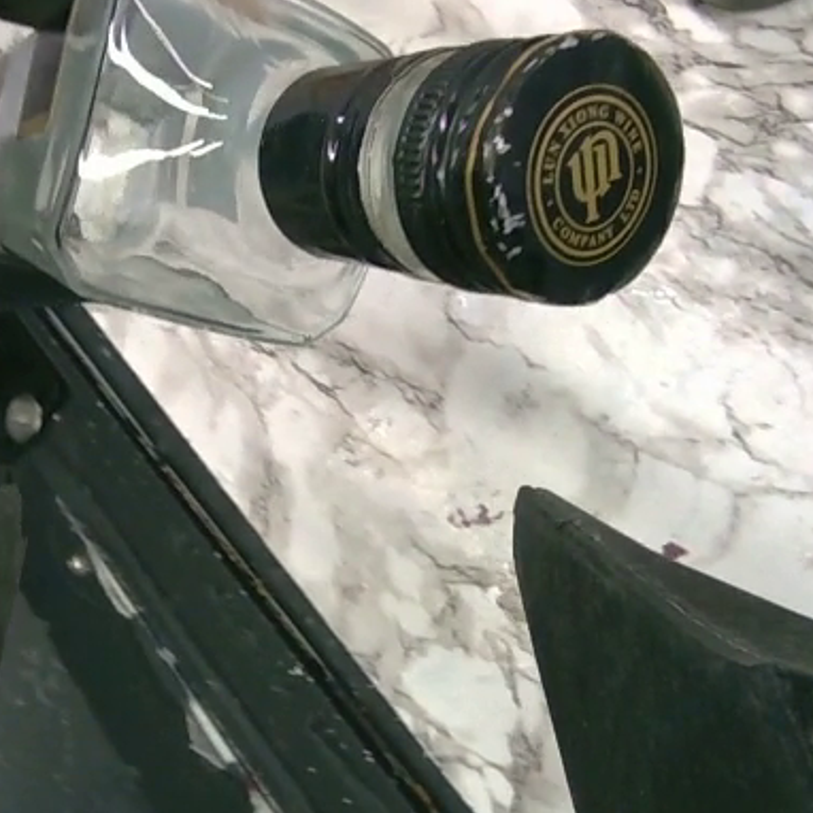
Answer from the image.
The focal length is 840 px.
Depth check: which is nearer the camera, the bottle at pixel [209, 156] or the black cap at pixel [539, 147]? black cap
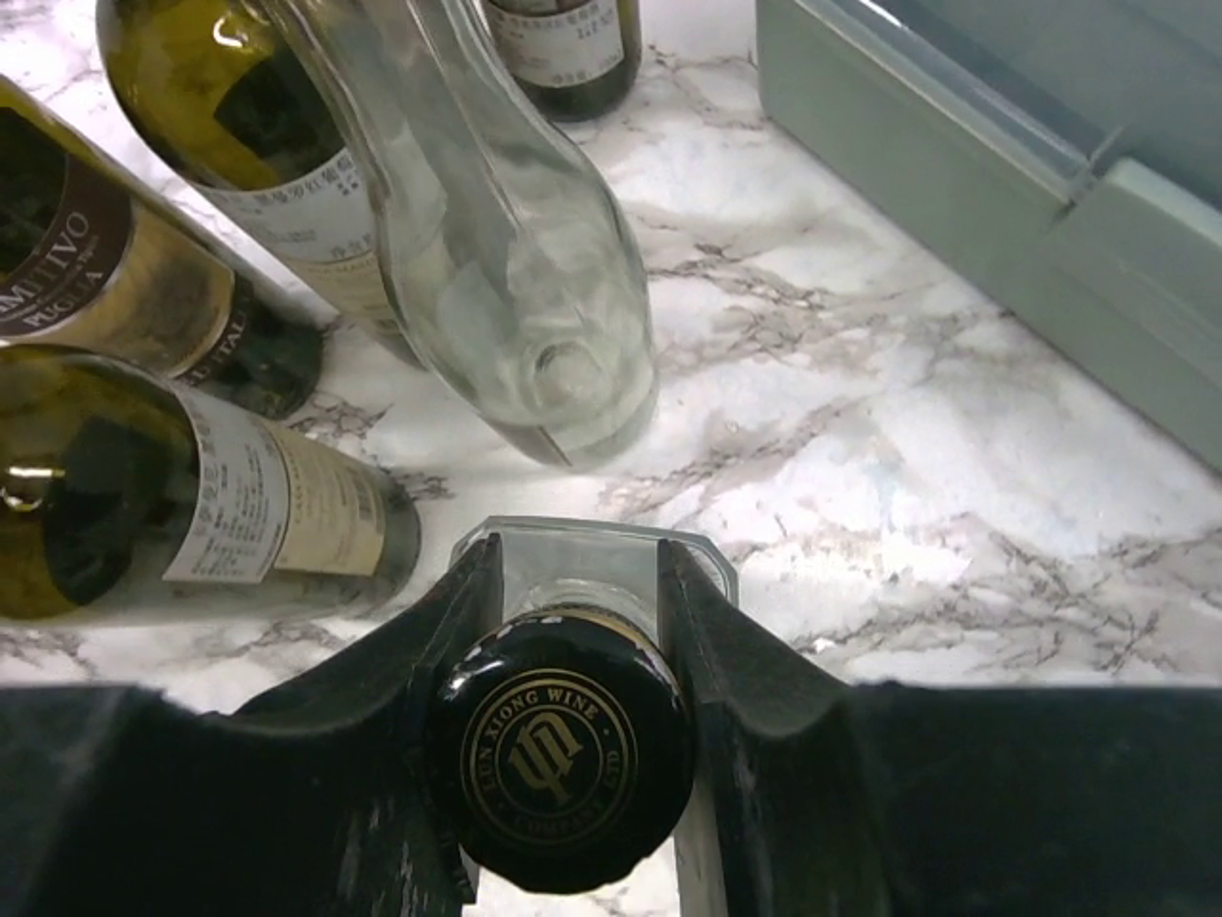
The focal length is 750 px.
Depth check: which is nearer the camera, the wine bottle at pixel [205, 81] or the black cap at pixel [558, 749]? black cap
